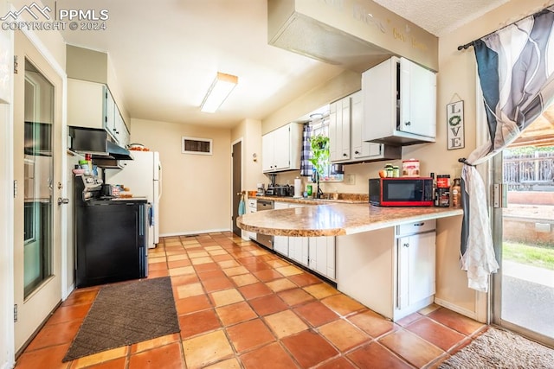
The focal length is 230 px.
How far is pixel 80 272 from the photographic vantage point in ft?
8.26

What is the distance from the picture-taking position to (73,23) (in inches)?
81.6

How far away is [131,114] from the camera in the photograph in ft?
15.4

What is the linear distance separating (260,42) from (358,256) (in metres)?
2.33

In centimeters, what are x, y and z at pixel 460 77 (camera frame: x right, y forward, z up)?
(165, 208, 97)

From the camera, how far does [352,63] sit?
216cm

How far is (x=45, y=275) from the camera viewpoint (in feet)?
6.46

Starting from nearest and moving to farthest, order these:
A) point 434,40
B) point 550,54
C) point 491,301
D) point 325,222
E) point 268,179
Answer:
point 325,222, point 550,54, point 491,301, point 434,40, point 268,179

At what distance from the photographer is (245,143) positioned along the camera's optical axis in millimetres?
4914

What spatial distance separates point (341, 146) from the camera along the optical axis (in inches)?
113

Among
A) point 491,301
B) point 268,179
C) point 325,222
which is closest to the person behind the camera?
point 325,222

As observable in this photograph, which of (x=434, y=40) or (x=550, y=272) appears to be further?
(x=434, y=40)

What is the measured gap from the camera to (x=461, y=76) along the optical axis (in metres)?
2.07

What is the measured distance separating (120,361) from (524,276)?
9.69 feet

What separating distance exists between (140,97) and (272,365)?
4.11 m

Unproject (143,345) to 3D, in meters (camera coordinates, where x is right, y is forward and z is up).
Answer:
(-0.94, 1.62, -1.13)

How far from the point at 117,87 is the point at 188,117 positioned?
5.52ft

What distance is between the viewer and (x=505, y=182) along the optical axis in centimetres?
185

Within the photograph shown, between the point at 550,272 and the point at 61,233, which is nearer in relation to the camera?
the point at 550,272

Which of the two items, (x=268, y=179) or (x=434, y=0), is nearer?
(x=434, y=0)

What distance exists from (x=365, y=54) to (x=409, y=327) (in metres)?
2.27

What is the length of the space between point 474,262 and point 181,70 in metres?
3.61

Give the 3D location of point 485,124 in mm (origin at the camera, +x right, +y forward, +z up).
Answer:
(1702, 1888, 495)
